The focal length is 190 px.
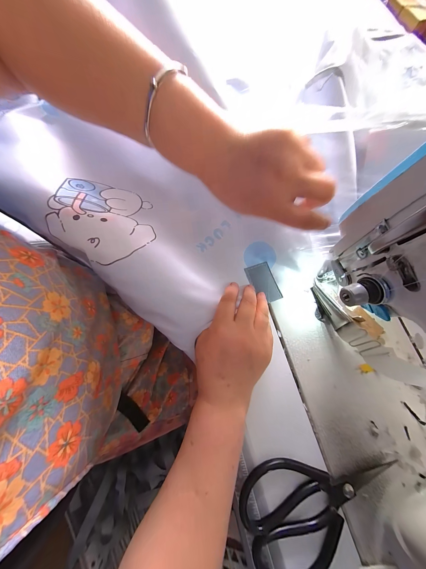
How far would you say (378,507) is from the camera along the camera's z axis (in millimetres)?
214

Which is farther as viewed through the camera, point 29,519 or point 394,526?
point 394,526

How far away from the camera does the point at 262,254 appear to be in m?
0.284

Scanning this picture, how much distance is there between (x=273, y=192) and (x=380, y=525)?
1.254ft

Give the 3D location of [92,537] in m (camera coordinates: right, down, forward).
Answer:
(-0.260, 0.544, 0.400)

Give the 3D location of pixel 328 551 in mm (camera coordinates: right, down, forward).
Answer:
(121, 280, 195)

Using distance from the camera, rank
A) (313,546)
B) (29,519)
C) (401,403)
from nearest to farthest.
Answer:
(29,519)
(313,546)
(401,403)

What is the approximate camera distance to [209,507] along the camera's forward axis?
16.6 cm

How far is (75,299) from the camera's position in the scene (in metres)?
0.212

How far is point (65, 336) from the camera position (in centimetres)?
18.6

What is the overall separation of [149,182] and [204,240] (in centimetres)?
12.6

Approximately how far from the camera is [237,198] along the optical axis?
18.8 centimetres

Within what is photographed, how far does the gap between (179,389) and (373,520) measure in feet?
0.999

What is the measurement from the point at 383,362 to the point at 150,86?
1.244ft

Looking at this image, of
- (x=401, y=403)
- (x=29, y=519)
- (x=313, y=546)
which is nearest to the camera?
(x=29, y=519)

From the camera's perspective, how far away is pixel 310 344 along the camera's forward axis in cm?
26.0

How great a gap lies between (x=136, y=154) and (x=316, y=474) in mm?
514

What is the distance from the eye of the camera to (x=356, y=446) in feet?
0.754

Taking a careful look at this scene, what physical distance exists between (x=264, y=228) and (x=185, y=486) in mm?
310

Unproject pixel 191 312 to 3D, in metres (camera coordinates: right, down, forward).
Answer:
(-0.027, 0.035, 0.230)

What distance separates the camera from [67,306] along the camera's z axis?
0.641 feet

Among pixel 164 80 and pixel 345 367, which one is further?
pixel 345 367

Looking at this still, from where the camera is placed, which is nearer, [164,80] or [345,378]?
[164,80]
